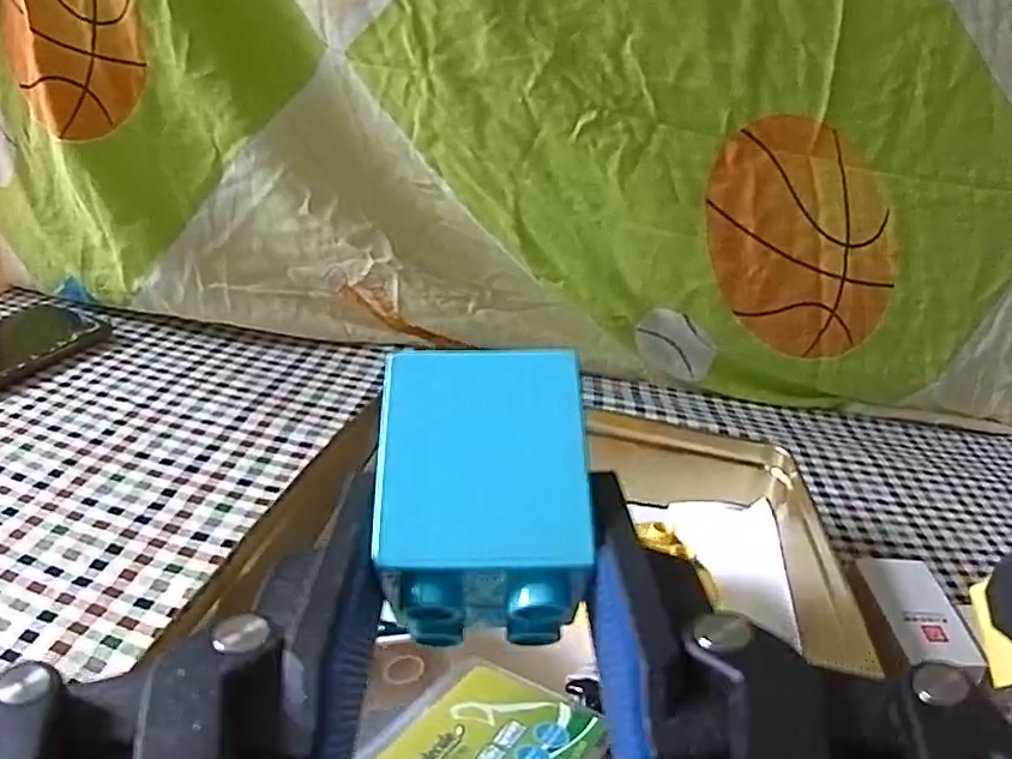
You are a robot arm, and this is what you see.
Measuring x from the photo's centre, increasing to the left, is the checked cloth at [12, 519]'s horizontal error positive or negative?
(A) negative
(B) positive
(B) positive
With the least rotation, the arm should get the checked cloth at [12, 519] off the edge of the image. Should the camera yaw left or right?
(A) right
(B) left
(A) right
